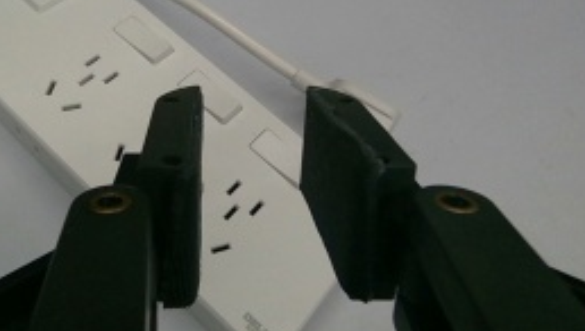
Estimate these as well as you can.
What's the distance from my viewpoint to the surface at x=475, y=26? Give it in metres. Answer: 0.331 m, roughly.
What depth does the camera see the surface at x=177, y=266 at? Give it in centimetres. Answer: Depth: 8.3 cm.
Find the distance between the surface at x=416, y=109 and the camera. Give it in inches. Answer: Around 11.2 in.
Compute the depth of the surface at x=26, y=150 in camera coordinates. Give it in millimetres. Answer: Roughly 211 mm from the viewpoint.
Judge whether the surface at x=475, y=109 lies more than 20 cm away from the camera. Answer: yes
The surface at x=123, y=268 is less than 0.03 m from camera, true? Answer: no
